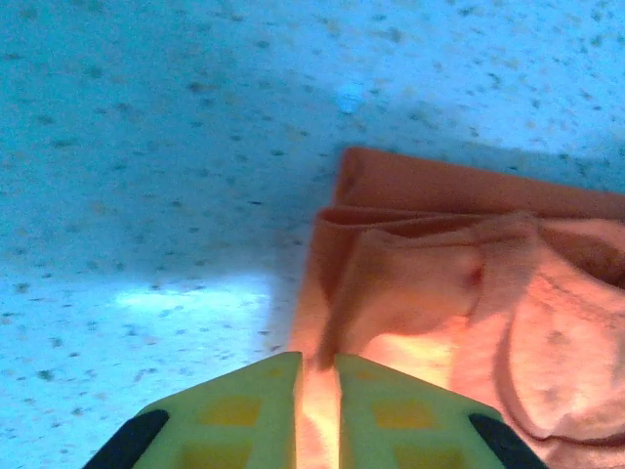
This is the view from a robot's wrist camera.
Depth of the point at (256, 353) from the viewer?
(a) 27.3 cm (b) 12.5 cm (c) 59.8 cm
b

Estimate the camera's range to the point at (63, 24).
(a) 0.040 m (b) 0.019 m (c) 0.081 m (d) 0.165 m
c

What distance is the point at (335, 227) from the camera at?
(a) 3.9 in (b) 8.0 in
a

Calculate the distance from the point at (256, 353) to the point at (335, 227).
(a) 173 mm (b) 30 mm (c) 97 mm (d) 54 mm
d

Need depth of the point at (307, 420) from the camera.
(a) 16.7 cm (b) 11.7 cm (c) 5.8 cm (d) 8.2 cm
b

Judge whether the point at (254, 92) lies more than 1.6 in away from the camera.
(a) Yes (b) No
a

